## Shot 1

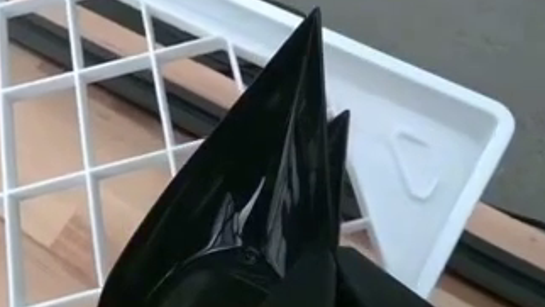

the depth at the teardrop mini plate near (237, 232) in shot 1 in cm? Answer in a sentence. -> In camera coordinates, the teardrop mini plate near (237, 232) in shot 1 has a depth of 12.6 cm.
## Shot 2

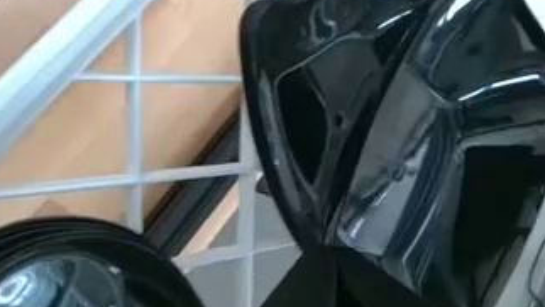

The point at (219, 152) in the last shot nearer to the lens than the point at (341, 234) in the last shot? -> No.
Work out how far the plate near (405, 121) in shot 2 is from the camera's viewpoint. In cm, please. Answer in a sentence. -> The plate near (405, 121) in shot 2 sits 12.8 cm from the camera.
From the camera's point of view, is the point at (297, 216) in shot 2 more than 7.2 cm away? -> Yes.
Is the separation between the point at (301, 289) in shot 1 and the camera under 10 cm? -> Yes.
